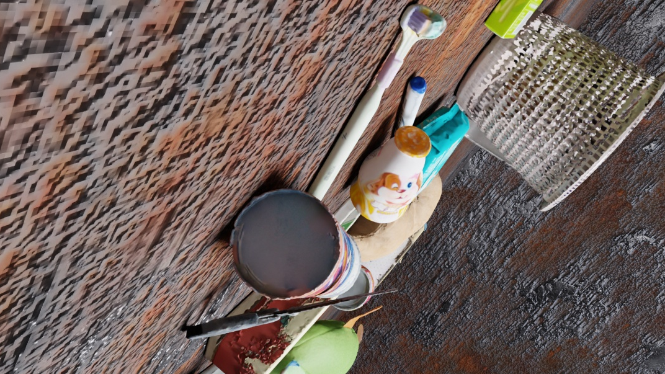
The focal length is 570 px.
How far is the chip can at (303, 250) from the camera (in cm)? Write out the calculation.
Edge pixels: (231, 245), (356, 245)
Actual size across the line of sight ≈ 9.9 cm
Size in pixels = 356 - 231 = 125 px
Distance from the camera = focal length · actual size / size in pixels = 570 · 9.9 / 125 = 45.1 cm
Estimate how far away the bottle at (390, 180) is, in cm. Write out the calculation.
Edge pixels: (425, 132), (361, 216)
Actual size across the line of sight ≈ 10.2 cm
Size in pixels = √((425 - 361)² + (216 - 132)²) = 106 px
Distance from the camera = focal length · actual size / size in pixels = 570 · 10.2 / 106 = 54.8 cm
